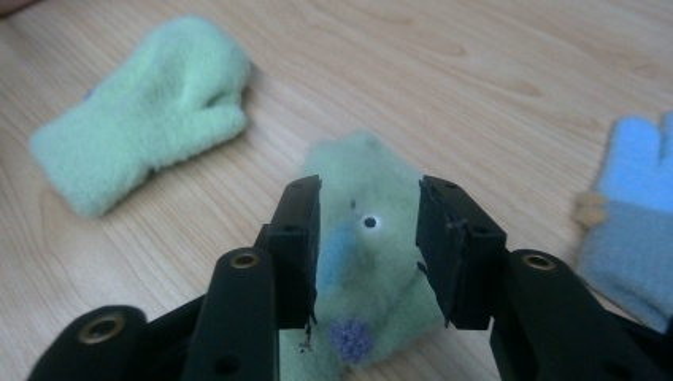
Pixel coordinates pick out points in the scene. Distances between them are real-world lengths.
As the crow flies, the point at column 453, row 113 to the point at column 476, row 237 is 13.9 centimetres.
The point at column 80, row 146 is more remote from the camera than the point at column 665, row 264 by 2.7 centimetres.
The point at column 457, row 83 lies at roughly 20.0 centimetres from the camera.
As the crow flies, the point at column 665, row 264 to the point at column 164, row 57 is 24.4 centimetres.
